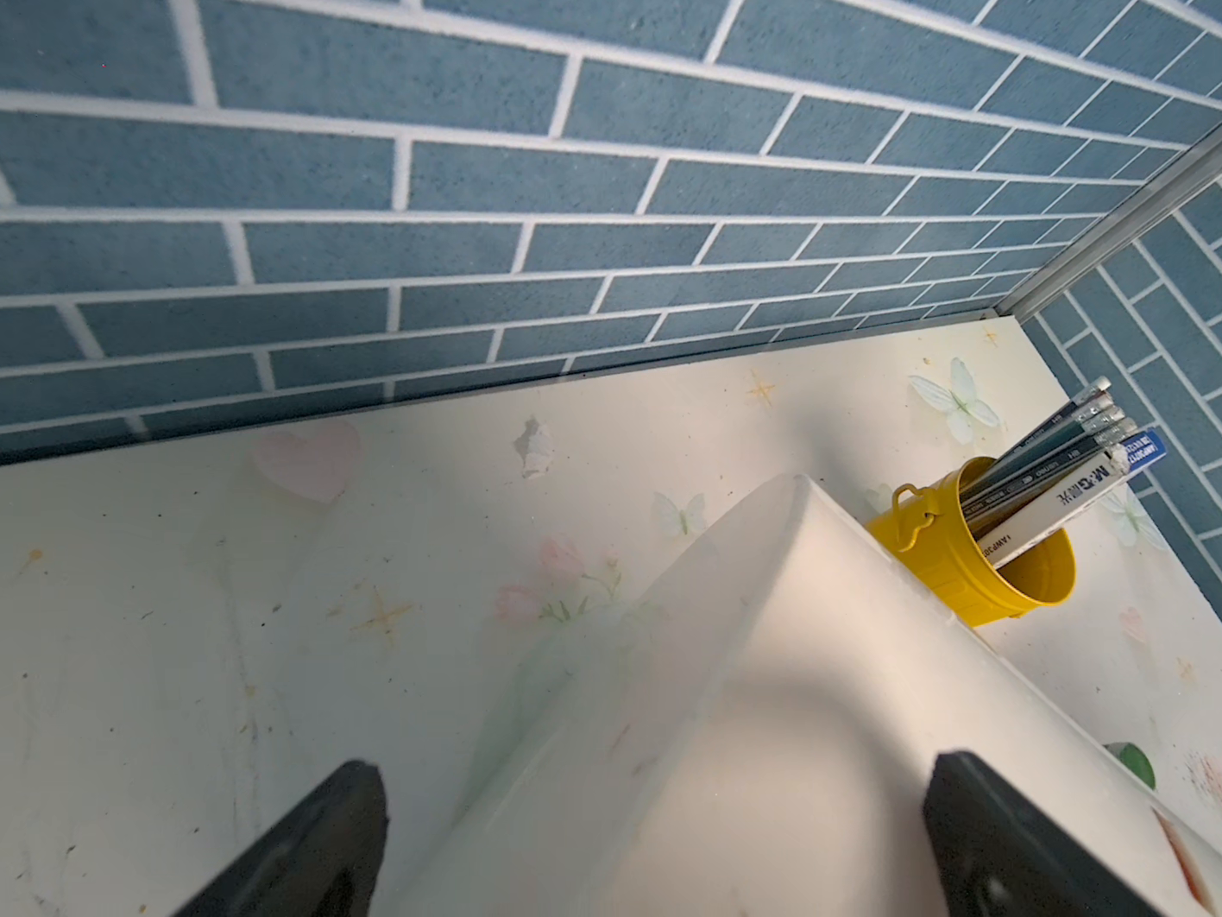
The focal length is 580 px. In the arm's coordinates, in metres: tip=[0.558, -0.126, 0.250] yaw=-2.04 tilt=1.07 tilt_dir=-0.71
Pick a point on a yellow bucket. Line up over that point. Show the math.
Yellow bucket: at (920, 530)
Where the gripper would land: (657, 765)
Error right in the image: about 0.252 m
Error up in the image: about 0.140 m
Image right, in the arm's axes = (cos(yaw), sin(yaw)) = (cos(-2.04), sin(-2.04)) = (-0.452, -0.892)
Image up, in the arm's axes = (-sin(yaw), cos(yaw)) = (0.892, -0.452)
Move = error right * image right + error up * image up = 0.252 * (-0.452, -0.892) + 0.140 * (0.892, -0.452) = (0.011, -0.288) m
Target = tip + move = (0.558, -0.126) + (0.011, -0.288) = (0.569, -0.414) m
Length of the move = sqrt(0.011^2 + (-0.288)^2) = 0.288 m
Lined up to begin with (within 0.02 m)? 0.288 >= 0.02, so no
